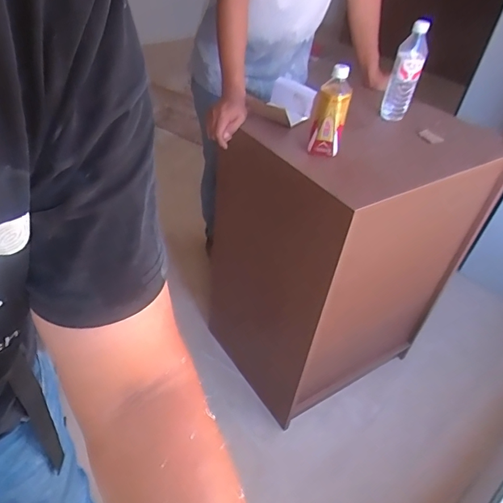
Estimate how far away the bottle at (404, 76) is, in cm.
105.9
